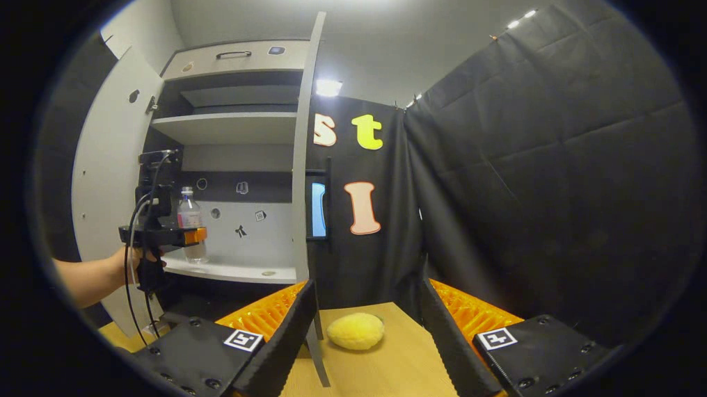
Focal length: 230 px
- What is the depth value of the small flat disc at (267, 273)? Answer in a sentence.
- Its depth is about 58.6 cm.
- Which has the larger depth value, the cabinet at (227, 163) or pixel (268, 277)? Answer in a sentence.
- The cabinet at (227, 163) is deeper.
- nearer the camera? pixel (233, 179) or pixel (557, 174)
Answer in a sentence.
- I'd say pixel (557, 174).
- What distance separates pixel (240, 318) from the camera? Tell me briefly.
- 9.0 cm, roughly.
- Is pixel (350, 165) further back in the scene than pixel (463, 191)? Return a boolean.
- True
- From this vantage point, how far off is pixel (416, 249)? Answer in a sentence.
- The camera is 114.1 cm from pixel (416, 249).
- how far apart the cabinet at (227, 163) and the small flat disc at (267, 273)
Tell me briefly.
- Around 47.2 cm.
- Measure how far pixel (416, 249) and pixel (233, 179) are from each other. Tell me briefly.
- 96.5 cm
